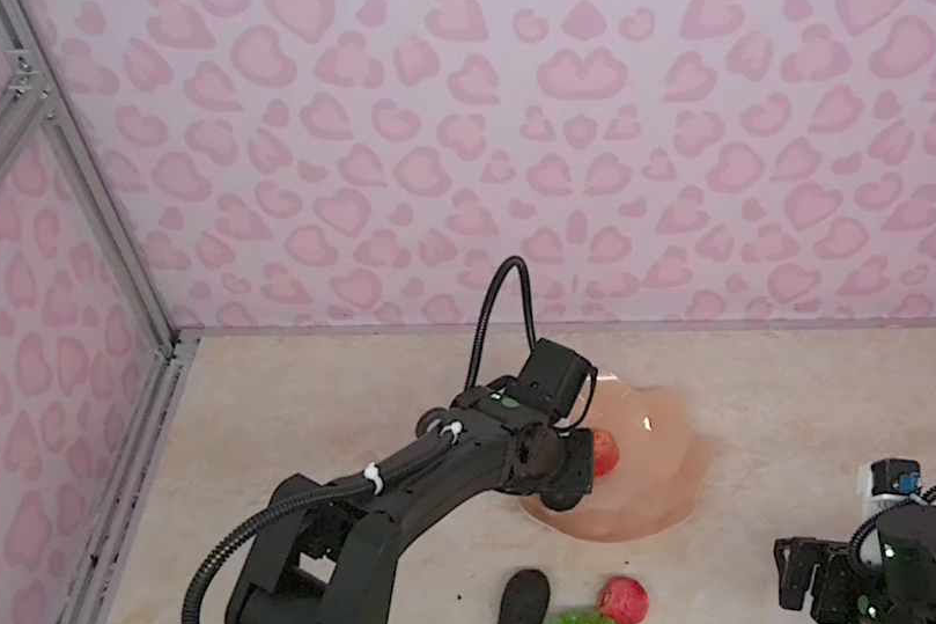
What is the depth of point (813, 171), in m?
1.082
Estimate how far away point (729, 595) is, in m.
0.975
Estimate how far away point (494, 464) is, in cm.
70.7
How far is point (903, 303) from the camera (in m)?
1.248
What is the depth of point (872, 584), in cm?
70.2
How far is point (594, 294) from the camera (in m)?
1.233
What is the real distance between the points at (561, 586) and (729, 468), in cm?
26.7
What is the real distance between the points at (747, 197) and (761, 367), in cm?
23.8
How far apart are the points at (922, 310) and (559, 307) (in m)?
0.528
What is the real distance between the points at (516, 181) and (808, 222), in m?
0.389
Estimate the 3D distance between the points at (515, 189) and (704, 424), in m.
0.388
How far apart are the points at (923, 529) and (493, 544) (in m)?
0.521
